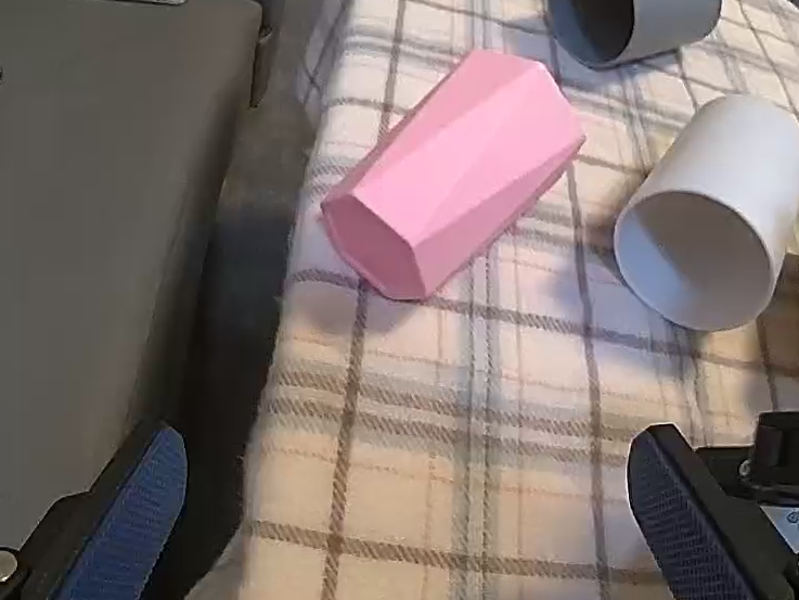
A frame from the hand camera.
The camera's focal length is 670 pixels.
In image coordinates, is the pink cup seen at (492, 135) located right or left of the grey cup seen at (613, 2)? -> Left
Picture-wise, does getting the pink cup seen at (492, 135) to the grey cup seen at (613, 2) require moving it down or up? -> Up
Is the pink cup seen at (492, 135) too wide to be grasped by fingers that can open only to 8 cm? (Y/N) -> N
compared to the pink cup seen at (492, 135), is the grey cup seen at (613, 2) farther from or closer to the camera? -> Farther
